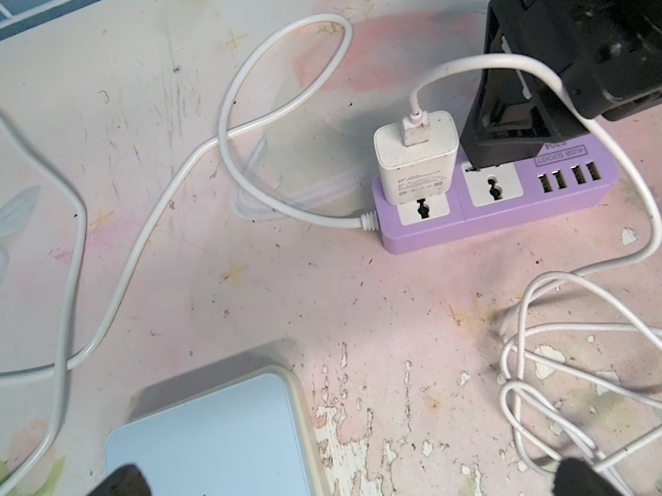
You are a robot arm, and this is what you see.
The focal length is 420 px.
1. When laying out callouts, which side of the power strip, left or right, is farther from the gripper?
Right.
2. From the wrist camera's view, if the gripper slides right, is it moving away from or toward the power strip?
Toward.
